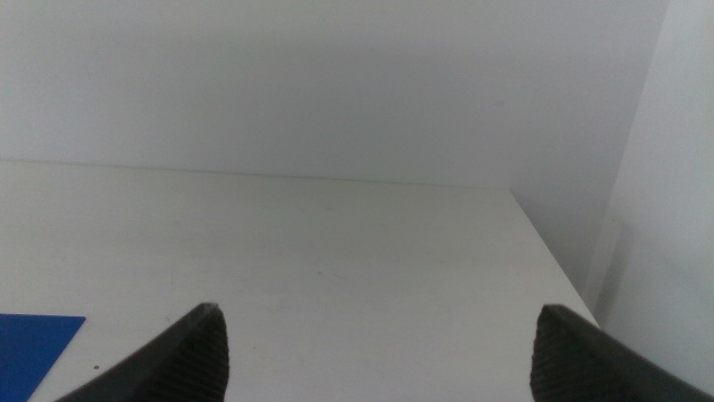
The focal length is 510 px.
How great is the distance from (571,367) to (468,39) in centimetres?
56.8

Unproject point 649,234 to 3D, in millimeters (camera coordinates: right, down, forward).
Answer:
(345, 40, 604)

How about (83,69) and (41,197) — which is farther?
(83,69)

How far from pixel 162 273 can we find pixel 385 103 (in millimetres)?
339

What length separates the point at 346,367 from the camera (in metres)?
0.363

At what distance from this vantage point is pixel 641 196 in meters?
0.627

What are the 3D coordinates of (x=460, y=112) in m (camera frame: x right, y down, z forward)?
(0.132, -0.113, 0.650)

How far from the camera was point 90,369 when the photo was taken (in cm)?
34.3

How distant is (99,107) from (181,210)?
196 mm

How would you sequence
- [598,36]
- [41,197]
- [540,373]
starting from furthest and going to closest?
[598,36]
[41,197]
[540,373]

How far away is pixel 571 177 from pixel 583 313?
287 mm

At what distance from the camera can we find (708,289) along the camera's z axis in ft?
1.648

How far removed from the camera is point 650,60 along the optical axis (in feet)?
2.056

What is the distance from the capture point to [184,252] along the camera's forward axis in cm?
48.7

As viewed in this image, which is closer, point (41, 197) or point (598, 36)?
point (41, 197)

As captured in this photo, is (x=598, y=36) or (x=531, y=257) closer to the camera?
(x=531, y=257)

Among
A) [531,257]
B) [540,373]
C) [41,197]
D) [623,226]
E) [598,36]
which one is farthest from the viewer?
[623,226]

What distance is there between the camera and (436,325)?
1.356 ft

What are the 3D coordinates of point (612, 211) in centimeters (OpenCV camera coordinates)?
(34.4, 1.4, 68.9)

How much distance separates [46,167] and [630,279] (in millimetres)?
747

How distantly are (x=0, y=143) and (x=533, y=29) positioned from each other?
68.8cm

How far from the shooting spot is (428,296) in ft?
1.476

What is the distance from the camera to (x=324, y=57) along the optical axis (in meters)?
0.619
